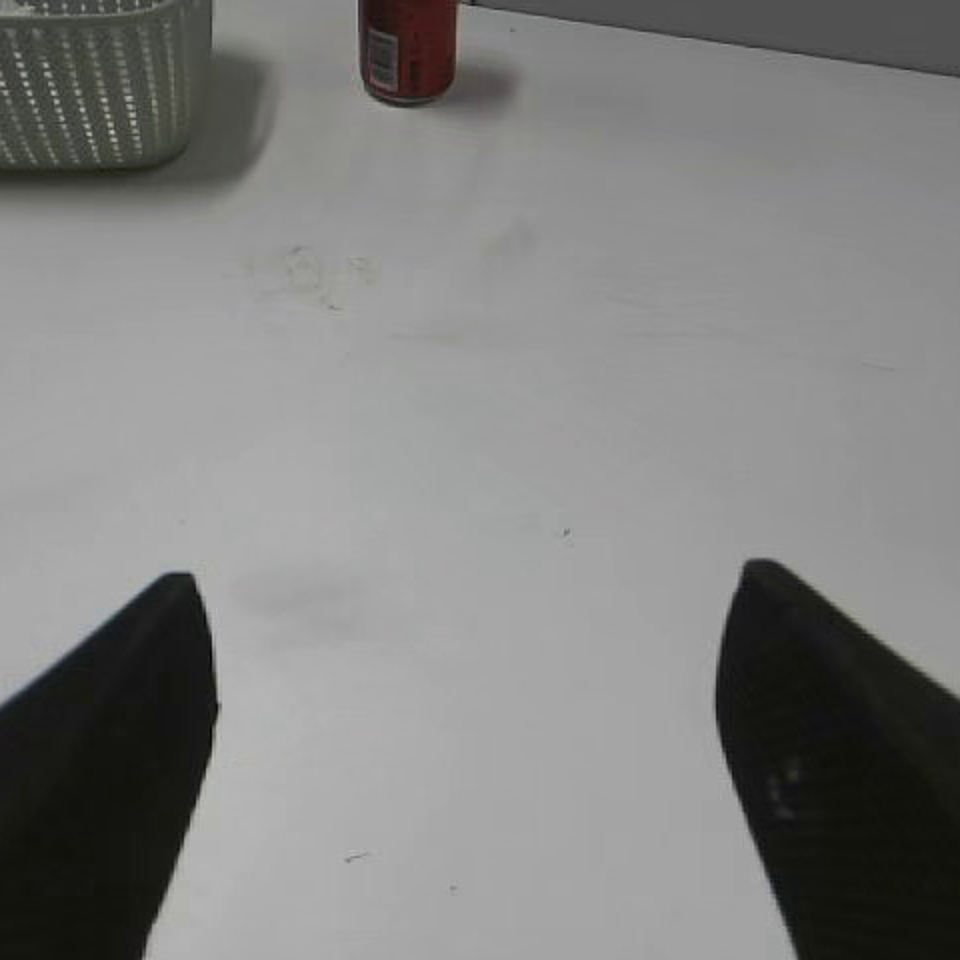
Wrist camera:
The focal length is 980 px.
the basket @ (x=81, y=85) left-right relation to gripper ... left
end effector to the basket @ (x=81, y=85) axial (cm) ... 39.5
